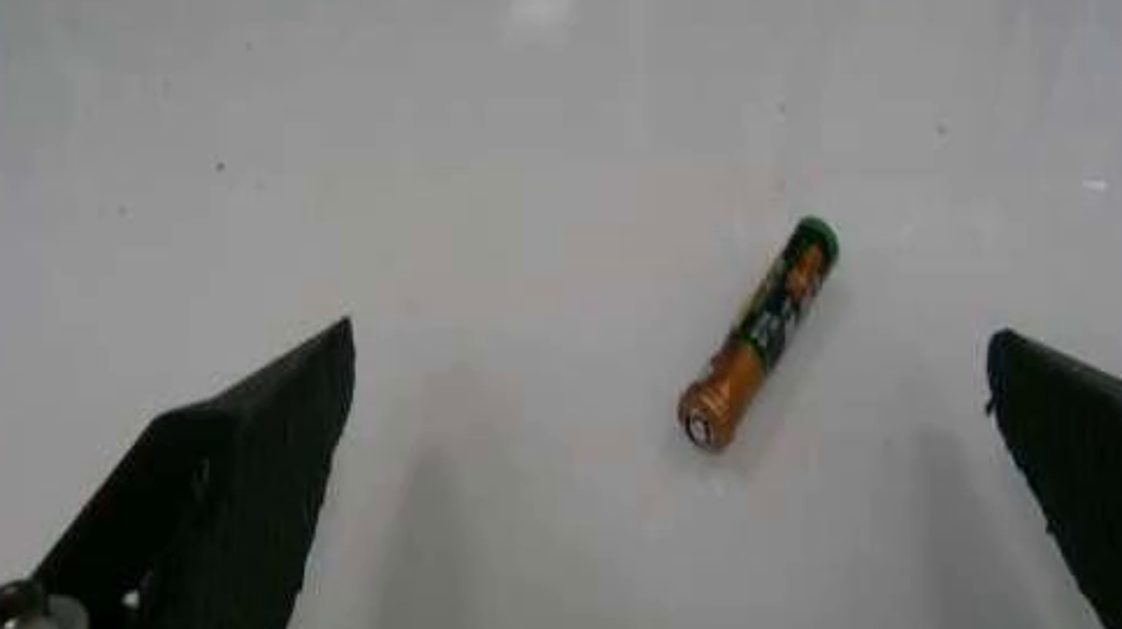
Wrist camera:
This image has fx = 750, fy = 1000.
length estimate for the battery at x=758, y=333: 4 cm
